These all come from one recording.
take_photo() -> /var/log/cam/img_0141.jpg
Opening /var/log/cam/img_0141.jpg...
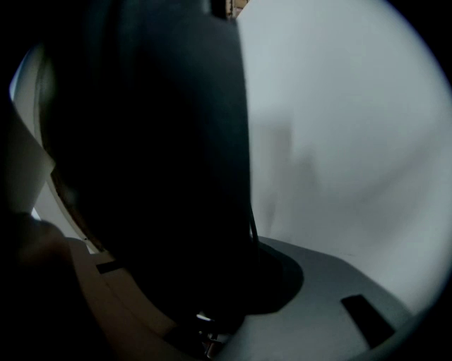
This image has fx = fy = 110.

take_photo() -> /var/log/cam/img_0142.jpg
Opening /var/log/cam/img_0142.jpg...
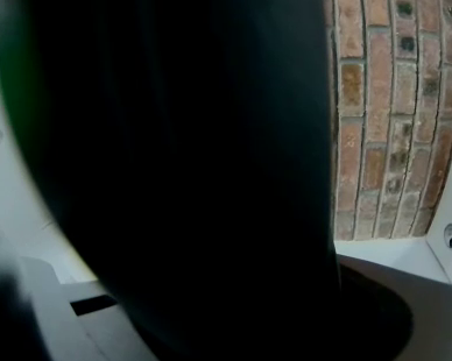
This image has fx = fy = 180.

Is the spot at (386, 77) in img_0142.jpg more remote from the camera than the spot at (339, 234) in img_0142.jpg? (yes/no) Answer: no
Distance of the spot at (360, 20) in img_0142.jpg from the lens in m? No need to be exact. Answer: 0.22 m
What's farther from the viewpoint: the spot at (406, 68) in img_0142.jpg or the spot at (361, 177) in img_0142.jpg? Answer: the spot at (361, 177) in img_0142.jpg
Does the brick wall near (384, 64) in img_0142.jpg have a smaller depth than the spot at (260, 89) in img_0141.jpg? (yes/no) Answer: no
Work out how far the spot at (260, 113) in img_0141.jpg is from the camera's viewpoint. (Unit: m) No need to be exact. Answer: 0.21 m
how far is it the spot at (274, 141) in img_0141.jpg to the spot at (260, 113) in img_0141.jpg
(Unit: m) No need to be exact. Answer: 0.07 m
